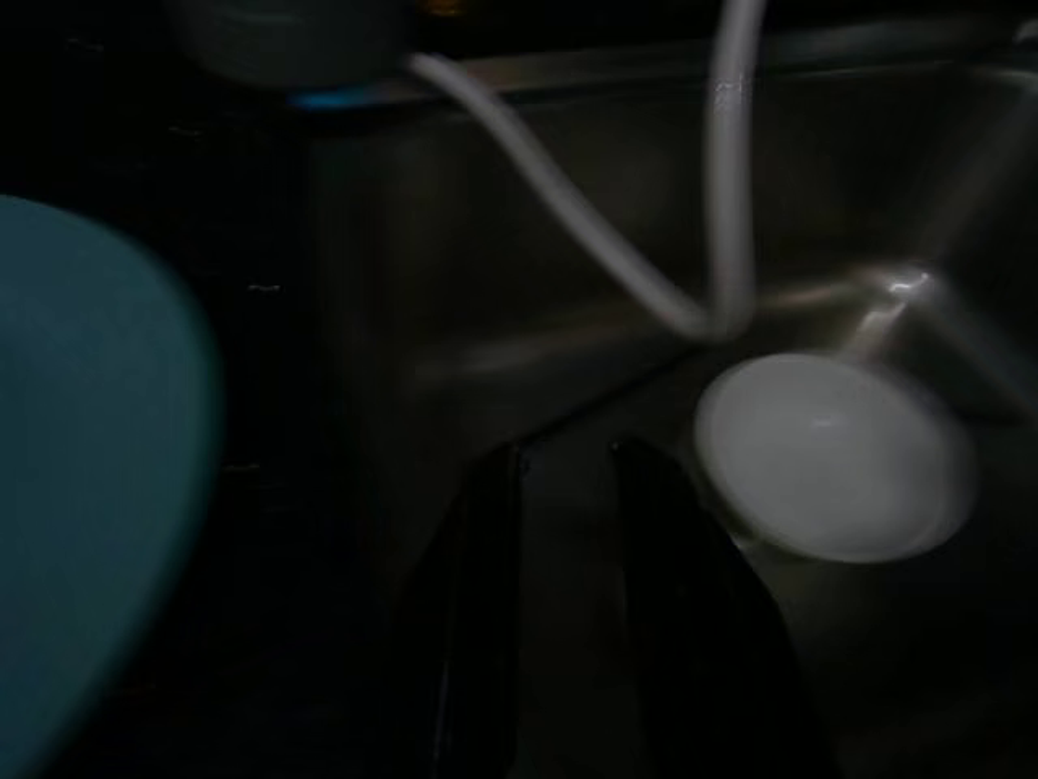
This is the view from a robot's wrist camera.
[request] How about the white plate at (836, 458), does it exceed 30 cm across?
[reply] no
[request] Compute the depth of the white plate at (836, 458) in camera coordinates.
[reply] 43.2 cm, roughly.
